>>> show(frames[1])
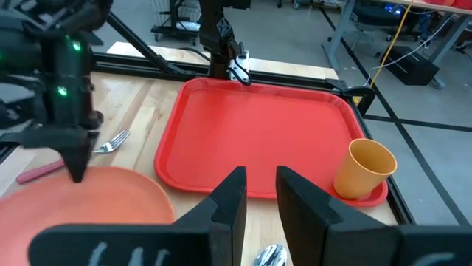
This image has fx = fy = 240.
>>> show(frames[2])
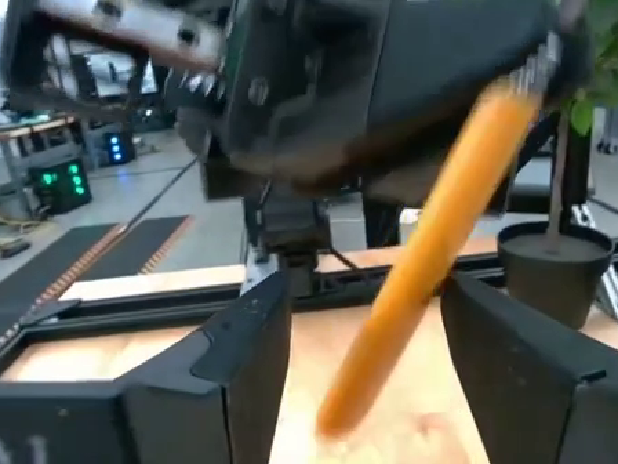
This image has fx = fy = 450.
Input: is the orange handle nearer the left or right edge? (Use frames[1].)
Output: left
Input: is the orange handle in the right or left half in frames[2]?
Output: right
